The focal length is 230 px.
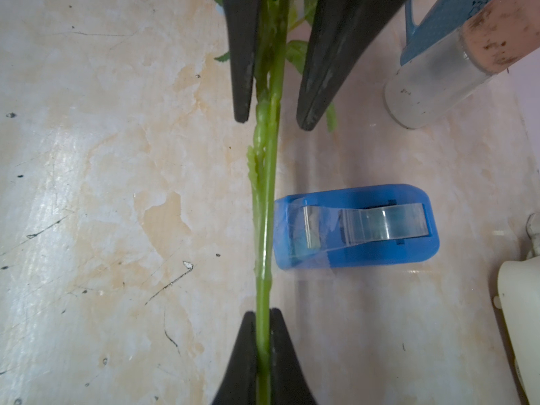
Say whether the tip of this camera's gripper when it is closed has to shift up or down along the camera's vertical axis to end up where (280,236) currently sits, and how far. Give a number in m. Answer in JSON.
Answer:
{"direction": "up", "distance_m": 0.025}

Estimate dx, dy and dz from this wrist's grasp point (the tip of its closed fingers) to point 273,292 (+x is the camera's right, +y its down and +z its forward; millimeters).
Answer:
(5, 16, 77)

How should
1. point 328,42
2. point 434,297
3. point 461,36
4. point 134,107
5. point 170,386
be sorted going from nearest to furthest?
point 328,42 → point 170,386 → point 134,107 → point 461,36 → point 434,297

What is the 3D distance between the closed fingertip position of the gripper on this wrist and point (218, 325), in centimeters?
7.5

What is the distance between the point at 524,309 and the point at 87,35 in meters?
0.43

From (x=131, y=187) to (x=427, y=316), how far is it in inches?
10.70

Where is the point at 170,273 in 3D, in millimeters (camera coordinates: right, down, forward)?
(-68, 45, 154)

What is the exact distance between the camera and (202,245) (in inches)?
6.46

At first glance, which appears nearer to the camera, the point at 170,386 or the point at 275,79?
the point at 275,79

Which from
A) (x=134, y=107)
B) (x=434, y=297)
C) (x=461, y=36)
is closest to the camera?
(x=134, y=107)

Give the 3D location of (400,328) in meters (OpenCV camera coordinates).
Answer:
(0.114, 0.102, 0.204)

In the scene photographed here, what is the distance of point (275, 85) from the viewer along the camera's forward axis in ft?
0.24

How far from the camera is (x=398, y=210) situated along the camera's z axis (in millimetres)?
153

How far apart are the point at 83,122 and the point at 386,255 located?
0.753 feet

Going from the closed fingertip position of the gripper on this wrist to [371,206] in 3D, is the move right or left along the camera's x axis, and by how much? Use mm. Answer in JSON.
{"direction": "right", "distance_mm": 76}

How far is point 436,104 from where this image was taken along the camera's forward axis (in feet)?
0.74

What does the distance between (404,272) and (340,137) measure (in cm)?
13.5

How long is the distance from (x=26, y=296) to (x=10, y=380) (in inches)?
1.53

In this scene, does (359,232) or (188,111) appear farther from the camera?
(188,111)

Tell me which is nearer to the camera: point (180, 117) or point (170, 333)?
point (170, 333)

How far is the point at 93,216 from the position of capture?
0.477ft

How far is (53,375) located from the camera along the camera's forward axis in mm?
125

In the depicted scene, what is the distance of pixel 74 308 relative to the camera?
0.437ft

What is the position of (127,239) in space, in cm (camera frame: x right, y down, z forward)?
(-9.5, 2.2, 14.9)

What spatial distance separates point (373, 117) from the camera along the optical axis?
0.815ft

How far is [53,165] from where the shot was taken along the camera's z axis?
14.3 centimetres

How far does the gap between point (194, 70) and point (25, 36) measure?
0.12 m
